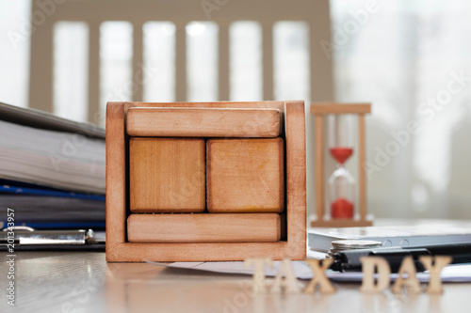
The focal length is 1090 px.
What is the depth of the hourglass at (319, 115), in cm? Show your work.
Edges: (340, 103), (341, 227)
True size ≈ 13.5 cm
Size in the image = √((341 - 340)² + (227 - 103)²) = 124 px
Depth = focal length × true size / size in the image = 1090 × 13.5 / 124 = 118.7 cm
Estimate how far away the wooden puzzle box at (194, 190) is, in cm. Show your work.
Edges: (106, 180), (305, 180)
True size ≈ 11.6 cm
Size in the image = 305 - 106 = 199 px
Depth = focal length × true size / size in the image = 1090 × 11.6 / 199 = 63.5 cm
